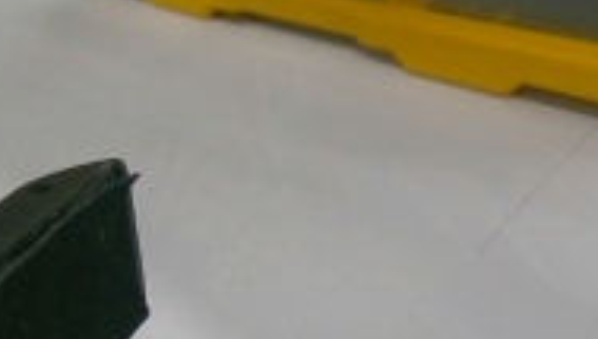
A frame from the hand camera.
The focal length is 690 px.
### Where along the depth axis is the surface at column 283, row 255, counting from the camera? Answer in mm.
Approximately 222 millimetres.

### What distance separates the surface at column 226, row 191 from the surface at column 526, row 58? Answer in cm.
The distance is about 12.1 centimetres.

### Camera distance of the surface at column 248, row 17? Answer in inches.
The depth is 15.1 inches.

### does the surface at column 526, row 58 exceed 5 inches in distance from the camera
yep

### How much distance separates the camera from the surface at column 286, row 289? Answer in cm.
Roughly 20.9 centimetres.

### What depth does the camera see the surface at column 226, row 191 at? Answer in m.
The camera is 0.256 metres from the surface at column 226, row 191.

